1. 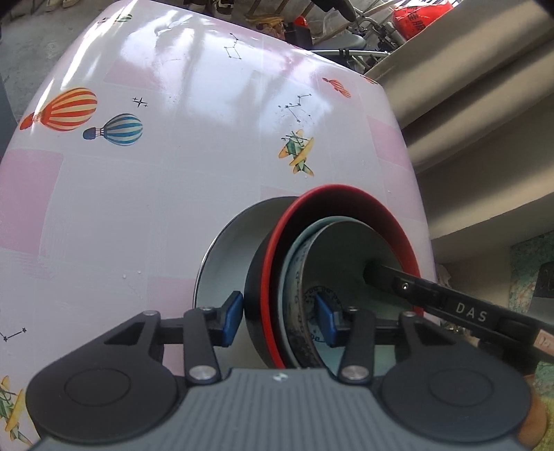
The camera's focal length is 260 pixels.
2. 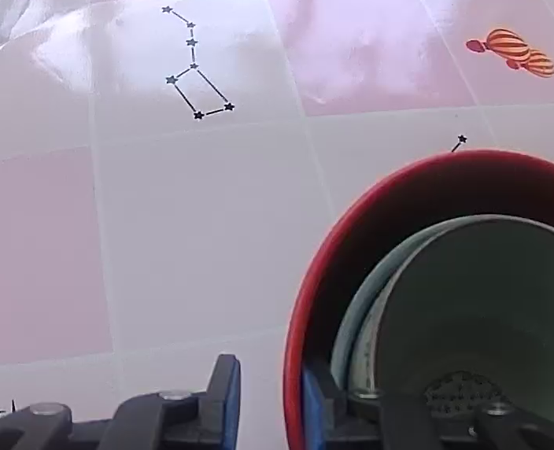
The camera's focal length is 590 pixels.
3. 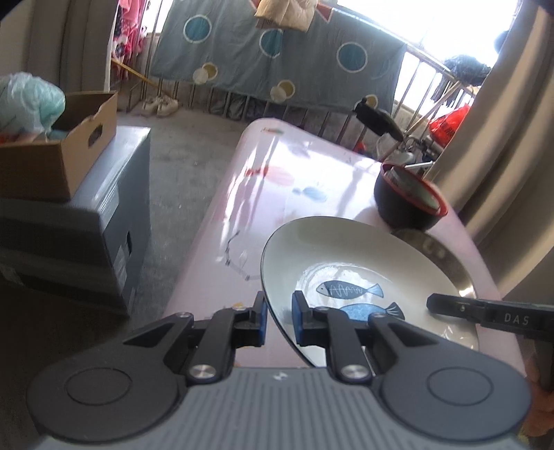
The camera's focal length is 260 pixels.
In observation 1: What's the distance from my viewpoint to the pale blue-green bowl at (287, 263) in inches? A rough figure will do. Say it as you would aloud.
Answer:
Five inches.
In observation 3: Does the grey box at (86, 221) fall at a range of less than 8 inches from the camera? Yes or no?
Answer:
No.
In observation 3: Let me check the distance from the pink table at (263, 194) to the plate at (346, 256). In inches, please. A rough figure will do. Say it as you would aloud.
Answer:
Eight inches.
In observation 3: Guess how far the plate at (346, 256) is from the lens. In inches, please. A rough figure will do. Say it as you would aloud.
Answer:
Eight inches.
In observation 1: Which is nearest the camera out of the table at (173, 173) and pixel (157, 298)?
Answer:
Pixel (157, 298).
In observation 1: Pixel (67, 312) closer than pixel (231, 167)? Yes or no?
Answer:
Yes.
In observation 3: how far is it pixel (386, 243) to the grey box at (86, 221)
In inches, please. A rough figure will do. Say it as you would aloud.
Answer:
Eighteen inches.
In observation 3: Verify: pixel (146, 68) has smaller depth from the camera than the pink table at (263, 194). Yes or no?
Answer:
No.
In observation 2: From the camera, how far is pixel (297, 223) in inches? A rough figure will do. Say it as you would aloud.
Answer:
Ten inches.
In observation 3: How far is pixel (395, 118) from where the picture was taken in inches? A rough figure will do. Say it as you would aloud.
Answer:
Sixty-six inches.
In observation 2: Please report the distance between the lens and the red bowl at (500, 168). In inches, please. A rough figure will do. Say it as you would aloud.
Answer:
Seven inches.
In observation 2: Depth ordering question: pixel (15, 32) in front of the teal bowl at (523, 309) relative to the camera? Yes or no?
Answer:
No.
